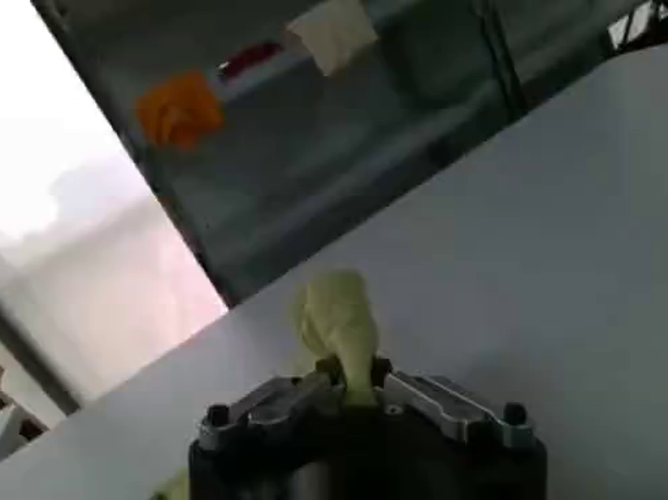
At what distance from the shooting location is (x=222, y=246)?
1.214m

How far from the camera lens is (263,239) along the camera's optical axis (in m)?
1.122

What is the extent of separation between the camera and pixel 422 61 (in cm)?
147.3

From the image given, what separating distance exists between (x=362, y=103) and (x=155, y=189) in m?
0.884

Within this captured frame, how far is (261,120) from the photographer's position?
1467 mm

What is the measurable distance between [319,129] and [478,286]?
4.071ft

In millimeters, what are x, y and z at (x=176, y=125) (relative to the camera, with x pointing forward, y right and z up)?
(1024, -363, 285)

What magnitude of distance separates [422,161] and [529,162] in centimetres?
111.7

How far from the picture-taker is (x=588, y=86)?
2.469 ft

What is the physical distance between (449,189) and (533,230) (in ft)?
0.689

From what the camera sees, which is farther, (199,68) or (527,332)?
(199,68)

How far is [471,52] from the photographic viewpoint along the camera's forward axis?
1438mm

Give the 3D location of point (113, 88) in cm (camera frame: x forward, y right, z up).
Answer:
(132.4, -65.8, 48.0)

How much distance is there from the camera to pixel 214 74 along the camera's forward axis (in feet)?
3.994

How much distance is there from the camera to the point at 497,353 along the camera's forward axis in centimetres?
31.5

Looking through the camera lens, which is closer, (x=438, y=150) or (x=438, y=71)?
(x=438, y=71)

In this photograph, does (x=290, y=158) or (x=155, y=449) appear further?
(x=290, y=158)

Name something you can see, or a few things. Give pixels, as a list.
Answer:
- shirt (336,326)
